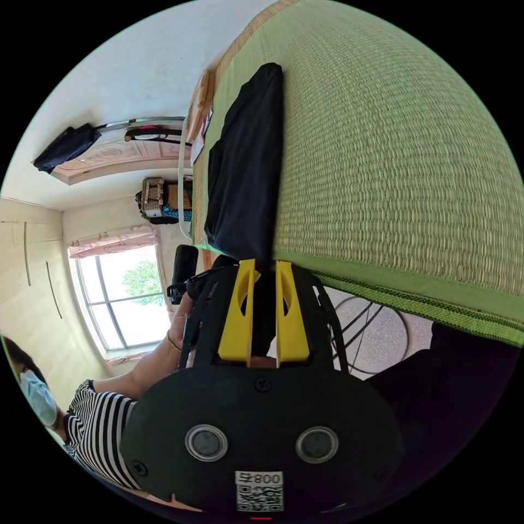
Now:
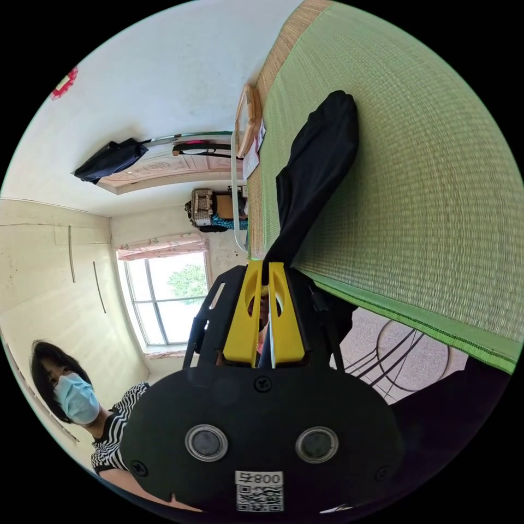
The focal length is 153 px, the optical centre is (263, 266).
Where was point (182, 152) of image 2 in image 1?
[134, 137]
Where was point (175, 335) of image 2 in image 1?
[132, 337]
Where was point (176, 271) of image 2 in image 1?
[130, 269]
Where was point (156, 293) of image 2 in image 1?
[109, 293]
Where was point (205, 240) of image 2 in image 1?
[156, 233]
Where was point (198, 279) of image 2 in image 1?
[154, 276]
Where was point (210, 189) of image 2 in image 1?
[162, 177]
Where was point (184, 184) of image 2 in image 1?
[135, 172]
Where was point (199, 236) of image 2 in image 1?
[150, 228]
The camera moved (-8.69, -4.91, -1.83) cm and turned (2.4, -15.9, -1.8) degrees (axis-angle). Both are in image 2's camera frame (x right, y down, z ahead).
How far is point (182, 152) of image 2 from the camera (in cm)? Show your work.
Same point in image 1: (134, 137)
Lens distortion: too large to triangulate
Estimated depth ≈ 112.7 cm
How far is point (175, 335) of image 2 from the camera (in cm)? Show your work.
Same point in image 1: (132, 337)
Lens distortion: too large to triangulate
Estimated depth ≈ 381.6 cm
